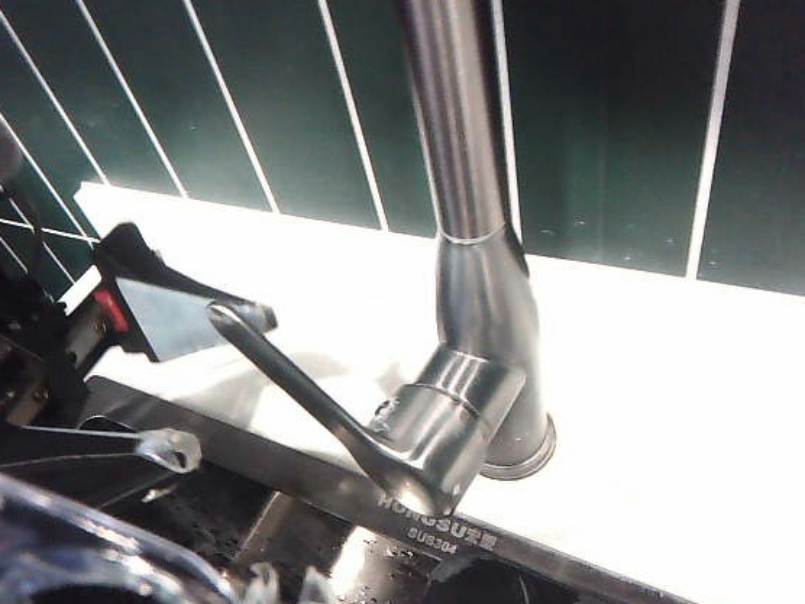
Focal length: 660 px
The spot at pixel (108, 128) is 10.7 cm above the work surface.
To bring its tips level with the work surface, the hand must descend 19.9 cm.
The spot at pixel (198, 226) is 3.8 cm above the work surface.
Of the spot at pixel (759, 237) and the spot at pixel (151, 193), the spot at pixel (151, 193) is lower.
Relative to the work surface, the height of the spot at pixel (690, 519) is 0.0 cm.
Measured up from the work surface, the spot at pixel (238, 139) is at 10.8 cm.
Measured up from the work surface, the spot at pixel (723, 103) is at 14.1 cm.
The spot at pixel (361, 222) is 5.9 cm above the work surface.
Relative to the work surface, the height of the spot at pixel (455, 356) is 9.0 cm.
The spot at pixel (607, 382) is 0.0 cm above the work surface.
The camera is 29.0 cm above the work surface.
